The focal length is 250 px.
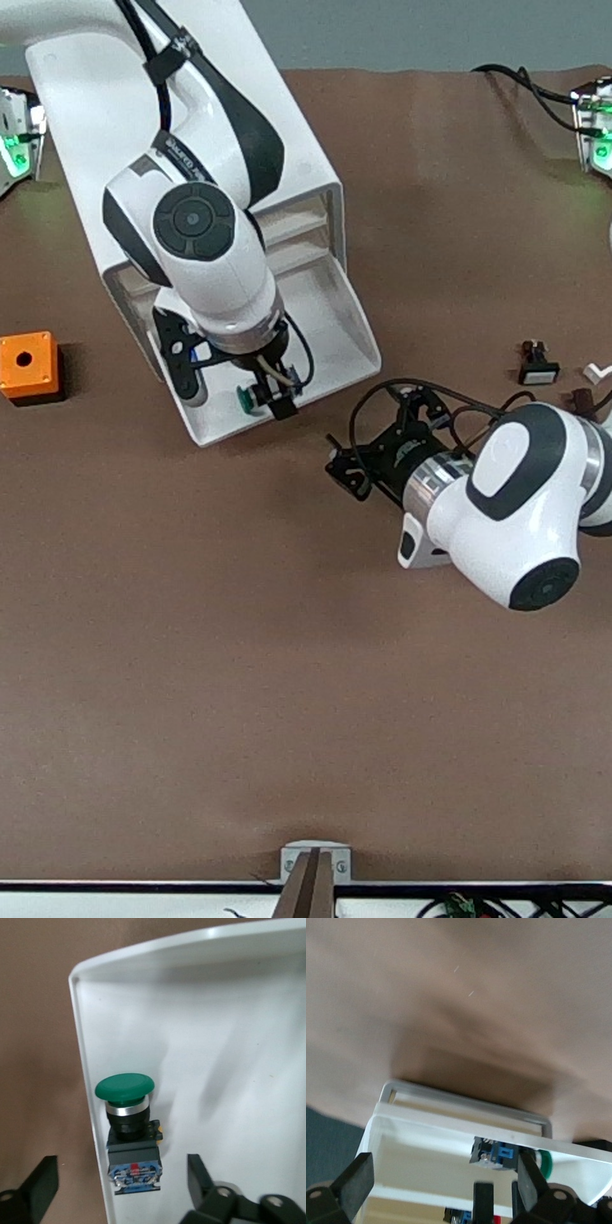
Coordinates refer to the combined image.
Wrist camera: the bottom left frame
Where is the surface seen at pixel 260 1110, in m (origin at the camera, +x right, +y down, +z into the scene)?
(0.086, 0.031, 0.201)

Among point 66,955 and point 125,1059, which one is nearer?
point 125,1059

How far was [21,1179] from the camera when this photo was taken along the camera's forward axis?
0.294 m

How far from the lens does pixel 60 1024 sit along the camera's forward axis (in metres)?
0.247

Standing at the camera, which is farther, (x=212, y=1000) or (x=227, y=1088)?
(x=227, y=1088)

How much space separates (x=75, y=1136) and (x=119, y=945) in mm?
210

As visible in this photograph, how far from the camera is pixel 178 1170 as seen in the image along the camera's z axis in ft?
0.734

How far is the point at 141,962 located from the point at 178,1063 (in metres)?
0.079

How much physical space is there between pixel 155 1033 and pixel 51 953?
140 millimetres

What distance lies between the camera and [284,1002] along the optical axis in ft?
0.574

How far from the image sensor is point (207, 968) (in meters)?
0.162

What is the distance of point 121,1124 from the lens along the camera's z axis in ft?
0.558

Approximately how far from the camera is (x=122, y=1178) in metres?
0.174

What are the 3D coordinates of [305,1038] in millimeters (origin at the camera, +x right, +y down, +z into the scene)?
(109, -23, 182)

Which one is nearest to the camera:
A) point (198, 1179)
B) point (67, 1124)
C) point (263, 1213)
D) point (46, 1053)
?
point (263, 1213)

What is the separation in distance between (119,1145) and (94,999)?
0.100m

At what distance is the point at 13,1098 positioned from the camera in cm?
26.5

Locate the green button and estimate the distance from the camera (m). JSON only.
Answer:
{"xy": [127, 1131], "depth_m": 0.172}
